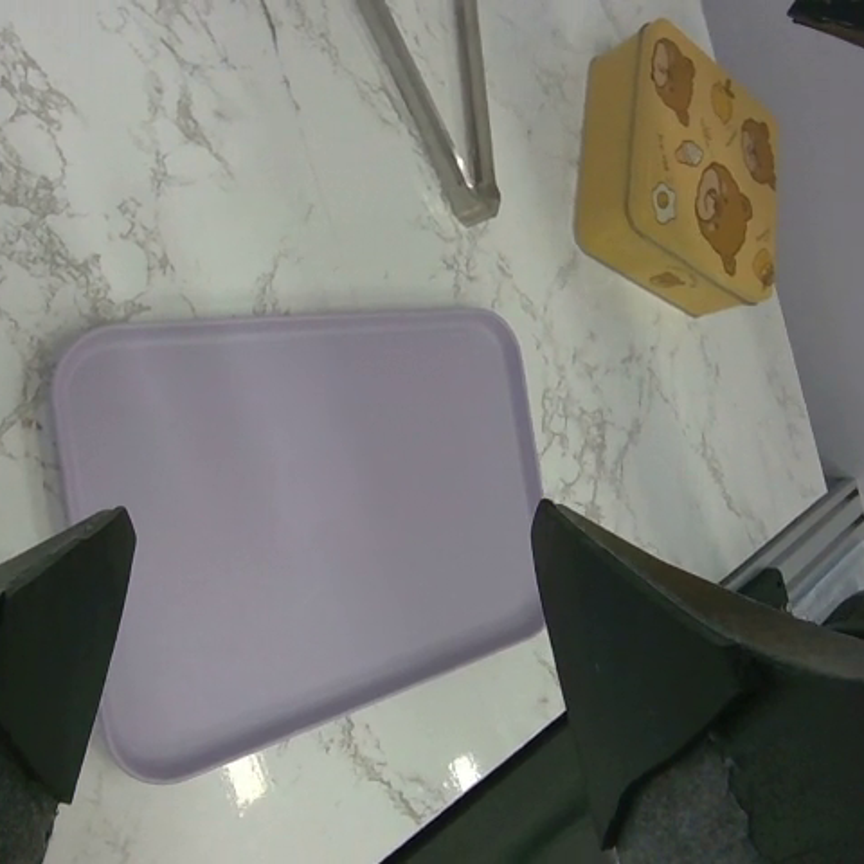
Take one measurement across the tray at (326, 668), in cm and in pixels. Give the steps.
Actual span: about 22.2 cm
Edge pixels: (275, 317), (336, 715)
Span in the image = sqrt((336 - 275)^2 + (715 - 317)^2) = 403 px
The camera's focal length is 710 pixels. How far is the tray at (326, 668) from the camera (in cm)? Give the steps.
Distance from the camera = focal length * actual span / span in the image = 710 * 22.2 / 403 = 39.1 cm
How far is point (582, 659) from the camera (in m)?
0.120
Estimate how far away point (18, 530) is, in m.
0.318
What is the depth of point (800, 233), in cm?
72.9
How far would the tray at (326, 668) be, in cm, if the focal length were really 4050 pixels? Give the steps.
Distance from the camera = focal length * actual span / span in the image = 4050 * 22.2 / 403 = 223.1 cm
